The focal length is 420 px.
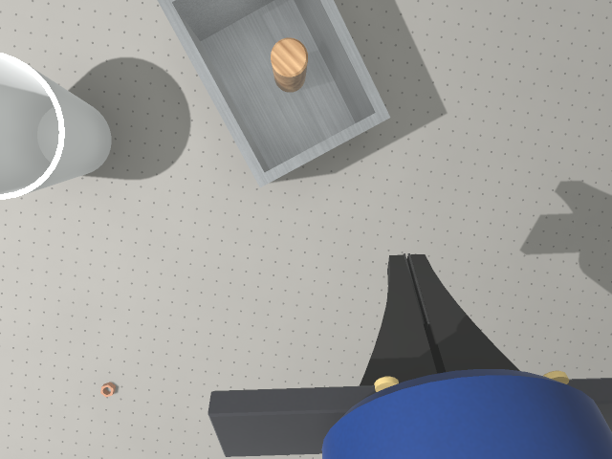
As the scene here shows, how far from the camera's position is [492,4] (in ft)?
1.038

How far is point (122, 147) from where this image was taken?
323mm

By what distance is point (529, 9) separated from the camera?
0.318 m

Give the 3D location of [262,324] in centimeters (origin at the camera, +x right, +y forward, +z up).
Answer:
(-3.5, 34.6, -7.8)

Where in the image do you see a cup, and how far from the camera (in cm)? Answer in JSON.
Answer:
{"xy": [40, 131], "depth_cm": 31.5}

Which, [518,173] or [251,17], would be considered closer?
[251,17]

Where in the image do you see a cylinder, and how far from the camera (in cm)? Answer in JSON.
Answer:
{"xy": [289, 64], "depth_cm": 26.1}

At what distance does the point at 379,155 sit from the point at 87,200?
228mm

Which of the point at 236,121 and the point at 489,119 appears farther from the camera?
the point at 489,119

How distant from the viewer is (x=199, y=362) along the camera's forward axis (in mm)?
349

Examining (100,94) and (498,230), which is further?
(498,230)

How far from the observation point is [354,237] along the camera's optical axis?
0.338 meters

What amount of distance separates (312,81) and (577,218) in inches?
9.36

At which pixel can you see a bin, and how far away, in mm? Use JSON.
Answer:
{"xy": [255, 89], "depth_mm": 317}

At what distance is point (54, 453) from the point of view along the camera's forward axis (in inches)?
14.03

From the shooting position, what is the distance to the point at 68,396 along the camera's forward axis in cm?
35.0

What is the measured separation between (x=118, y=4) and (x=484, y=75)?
277 mm

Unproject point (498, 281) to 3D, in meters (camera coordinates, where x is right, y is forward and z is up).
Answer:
(0.158, 0.347, -0.043)

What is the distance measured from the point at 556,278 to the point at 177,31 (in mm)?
335

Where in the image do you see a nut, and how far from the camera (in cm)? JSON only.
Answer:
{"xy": [105, 391], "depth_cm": 34.8}

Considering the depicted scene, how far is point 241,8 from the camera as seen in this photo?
292 millimetres
